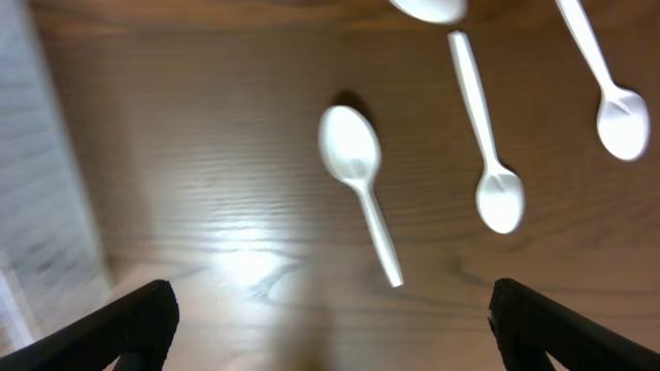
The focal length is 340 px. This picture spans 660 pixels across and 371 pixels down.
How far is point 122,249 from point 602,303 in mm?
439

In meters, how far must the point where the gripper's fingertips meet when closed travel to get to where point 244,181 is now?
0.178

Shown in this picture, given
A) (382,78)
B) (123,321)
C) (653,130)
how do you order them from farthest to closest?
1. (653,130)
2. (382,78)
3. (123,321)

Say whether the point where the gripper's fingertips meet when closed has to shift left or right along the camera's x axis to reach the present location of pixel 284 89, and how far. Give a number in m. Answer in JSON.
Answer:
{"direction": "left", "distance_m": 0.030}

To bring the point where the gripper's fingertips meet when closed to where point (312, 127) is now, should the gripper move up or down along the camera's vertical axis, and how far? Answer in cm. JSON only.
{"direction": "up", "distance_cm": 7.6}

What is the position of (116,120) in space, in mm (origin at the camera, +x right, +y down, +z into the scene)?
(-150, -45, 237)

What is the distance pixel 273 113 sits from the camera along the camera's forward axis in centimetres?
24.1

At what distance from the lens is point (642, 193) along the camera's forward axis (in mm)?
279

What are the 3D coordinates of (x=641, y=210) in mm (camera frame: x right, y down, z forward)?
(271, 23, 285)

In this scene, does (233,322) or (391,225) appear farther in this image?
(233,322)

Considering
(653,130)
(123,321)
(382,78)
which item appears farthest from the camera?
(653,130)

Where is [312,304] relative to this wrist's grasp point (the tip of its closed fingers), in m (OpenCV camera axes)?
(-0.012, 0.073, 0.205)

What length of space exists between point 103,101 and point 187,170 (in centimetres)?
7.2

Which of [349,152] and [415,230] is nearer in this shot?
[349,152]

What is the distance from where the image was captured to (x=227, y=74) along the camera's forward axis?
0.757 ft

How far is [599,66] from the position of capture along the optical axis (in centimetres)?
24.1

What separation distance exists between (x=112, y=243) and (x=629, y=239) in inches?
17.45

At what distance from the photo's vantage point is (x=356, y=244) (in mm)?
281

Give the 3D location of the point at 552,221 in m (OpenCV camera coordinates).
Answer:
(0.193, 0.032, 0.284)

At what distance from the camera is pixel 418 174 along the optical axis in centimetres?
26.3

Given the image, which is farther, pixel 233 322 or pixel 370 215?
pixel 233 322

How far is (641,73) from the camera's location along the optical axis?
246 millimetres

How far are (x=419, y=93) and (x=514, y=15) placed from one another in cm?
8.1

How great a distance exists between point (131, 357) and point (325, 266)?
0.213 metres

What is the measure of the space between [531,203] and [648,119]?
10.5 cm

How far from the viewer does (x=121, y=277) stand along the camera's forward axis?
0.920 feet

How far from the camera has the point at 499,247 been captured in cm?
29.0
